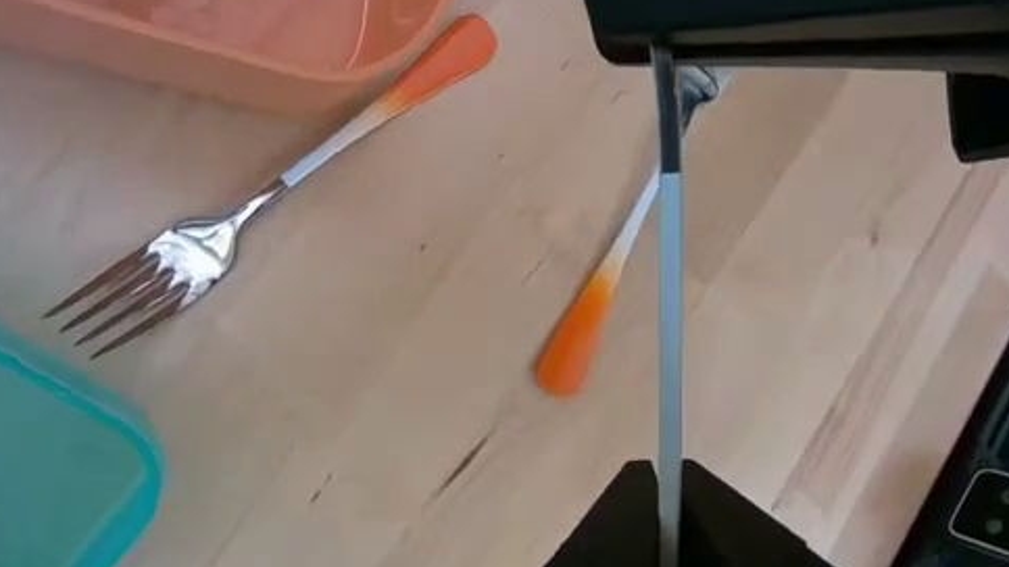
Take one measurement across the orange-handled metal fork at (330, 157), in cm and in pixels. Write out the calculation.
Actual size ≈ 16.6 cm
Edge pixels: (96, 323), (495, 40)
Apparent size = √((495 - 96)² + (323 - 40)²) = 489 px
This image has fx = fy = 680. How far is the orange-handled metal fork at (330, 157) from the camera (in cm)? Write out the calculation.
Depth = focal length × actual size / apparent size = 680 × 16.6 / 489 = 23.1 cm
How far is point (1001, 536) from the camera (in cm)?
33.7
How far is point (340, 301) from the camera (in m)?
0.236
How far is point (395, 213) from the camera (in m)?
0.242
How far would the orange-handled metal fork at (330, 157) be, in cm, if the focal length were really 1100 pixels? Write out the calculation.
Depth = focal length × actual size / apparent size = 1100 × 16.6 / 489 = 37.3 cm
